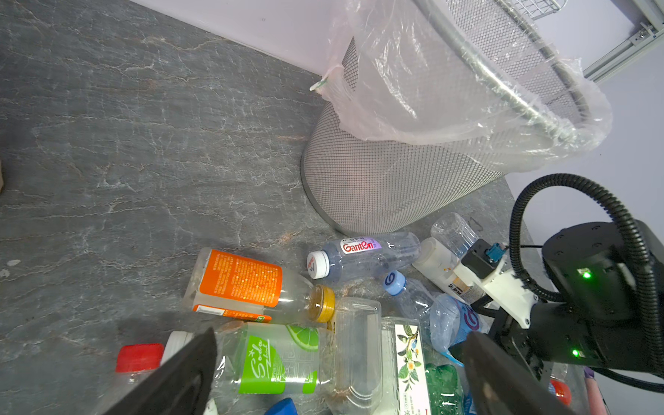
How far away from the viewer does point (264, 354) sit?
0.237m

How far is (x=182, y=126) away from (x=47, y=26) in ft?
0.658

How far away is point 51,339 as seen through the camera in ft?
0.725

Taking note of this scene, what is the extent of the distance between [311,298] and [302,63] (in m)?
0.458

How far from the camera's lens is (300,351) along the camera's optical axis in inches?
9.96

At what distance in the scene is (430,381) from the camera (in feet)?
1.045

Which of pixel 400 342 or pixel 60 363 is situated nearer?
pixel 60 363

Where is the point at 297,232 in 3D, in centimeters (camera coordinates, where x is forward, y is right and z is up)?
(37.0, -5.1, -3.3)

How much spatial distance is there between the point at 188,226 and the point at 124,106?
17.9 cm

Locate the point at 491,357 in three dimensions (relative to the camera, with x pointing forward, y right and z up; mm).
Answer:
(79, 50, -44)

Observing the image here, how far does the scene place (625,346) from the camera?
0.666ft

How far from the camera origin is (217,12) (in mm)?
456

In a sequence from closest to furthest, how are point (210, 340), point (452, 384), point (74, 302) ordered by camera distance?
point (210, 340) < point (74, 302) < point (452, 384)

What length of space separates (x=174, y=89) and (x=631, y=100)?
988 mm

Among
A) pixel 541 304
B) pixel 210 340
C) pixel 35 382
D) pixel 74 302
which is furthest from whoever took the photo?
pixel 541 304

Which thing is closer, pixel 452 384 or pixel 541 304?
pixel 541 304

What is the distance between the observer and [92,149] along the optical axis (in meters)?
0.296

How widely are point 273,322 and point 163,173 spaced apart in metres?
0.221

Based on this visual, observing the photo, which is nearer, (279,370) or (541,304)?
(279,370)

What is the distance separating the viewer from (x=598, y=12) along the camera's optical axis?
1.733 feet

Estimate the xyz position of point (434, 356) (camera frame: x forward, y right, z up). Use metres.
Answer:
(0.380, 0.154, -0.210)

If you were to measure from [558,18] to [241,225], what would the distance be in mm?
753

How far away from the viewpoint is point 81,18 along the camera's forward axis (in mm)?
357
